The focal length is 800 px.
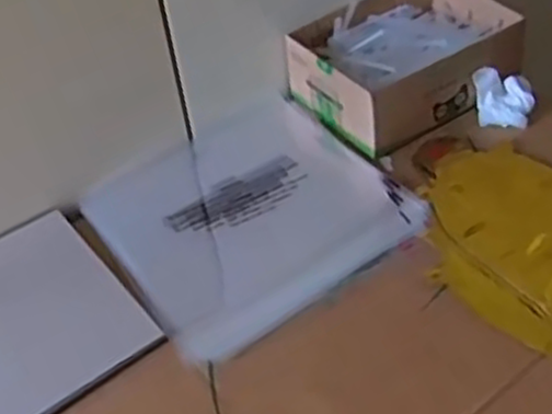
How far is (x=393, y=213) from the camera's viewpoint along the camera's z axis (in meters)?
0.636

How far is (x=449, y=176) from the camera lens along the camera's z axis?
2.141ft

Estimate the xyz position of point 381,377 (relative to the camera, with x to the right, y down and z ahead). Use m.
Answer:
(0.071, 0.110, 0.535)

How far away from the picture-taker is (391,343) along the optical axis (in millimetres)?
553

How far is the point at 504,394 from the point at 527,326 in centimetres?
5.5

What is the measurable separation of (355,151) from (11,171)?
29.1cm

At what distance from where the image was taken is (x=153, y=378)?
553mm

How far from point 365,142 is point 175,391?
0.257 m

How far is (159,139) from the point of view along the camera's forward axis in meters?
0.718

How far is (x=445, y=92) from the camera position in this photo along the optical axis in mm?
687

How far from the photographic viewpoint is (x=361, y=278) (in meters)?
0.595

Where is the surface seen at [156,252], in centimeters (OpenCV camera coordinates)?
(-10.2, 3.7, 72.7)

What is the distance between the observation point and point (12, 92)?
0.696 metres

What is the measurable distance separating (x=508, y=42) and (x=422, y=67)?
108mm

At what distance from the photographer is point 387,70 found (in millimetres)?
675

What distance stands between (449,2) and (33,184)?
1.389ft

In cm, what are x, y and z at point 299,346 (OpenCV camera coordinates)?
(1.8, 9.3, 55.9)

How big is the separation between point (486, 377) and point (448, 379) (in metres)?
0.025
